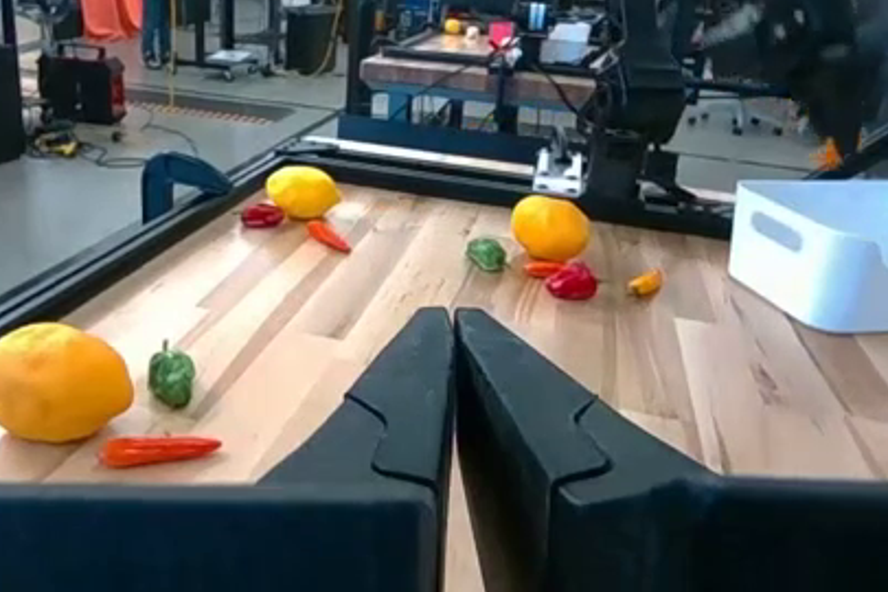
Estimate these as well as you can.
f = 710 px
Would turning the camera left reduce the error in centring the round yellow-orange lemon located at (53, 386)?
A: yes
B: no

A

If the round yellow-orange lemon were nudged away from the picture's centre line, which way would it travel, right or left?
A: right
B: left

B

